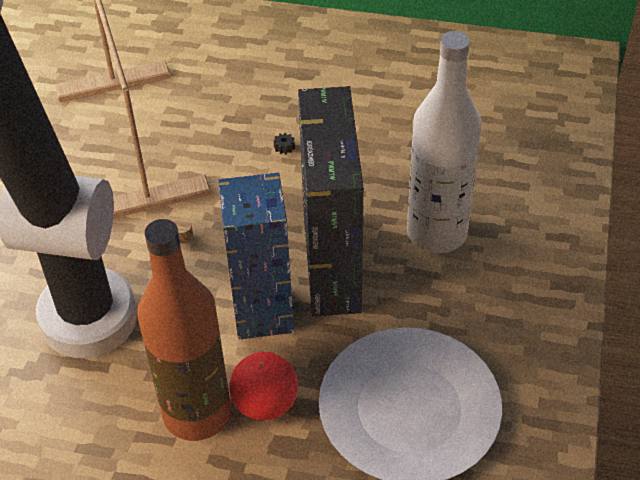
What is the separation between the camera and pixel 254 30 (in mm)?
1629

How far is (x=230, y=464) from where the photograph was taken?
45.65 inches

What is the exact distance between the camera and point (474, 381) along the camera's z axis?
3.961ft

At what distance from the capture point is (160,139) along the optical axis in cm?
148.2

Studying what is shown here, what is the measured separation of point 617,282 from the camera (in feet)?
8.16

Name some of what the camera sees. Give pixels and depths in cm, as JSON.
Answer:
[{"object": "cylinder", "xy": [184, 230], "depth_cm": 134.8}]

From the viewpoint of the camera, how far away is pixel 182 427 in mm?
1160

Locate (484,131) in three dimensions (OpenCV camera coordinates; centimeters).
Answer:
(22.3, -14.7, 148.0)

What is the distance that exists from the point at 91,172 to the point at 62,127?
3.97 inches

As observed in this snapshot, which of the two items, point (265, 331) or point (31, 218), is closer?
point (31, 218)

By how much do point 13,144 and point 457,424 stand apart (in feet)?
1.80

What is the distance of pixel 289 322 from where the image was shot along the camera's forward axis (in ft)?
4.11

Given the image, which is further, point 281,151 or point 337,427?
point 281,151

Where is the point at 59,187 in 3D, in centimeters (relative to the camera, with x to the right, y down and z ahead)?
(-25.3, -5.1, 106.1)

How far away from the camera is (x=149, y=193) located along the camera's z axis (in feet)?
4.58

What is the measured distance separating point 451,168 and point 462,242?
0.15m

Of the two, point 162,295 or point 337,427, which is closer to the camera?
point 162,295

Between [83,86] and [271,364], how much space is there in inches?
23.02
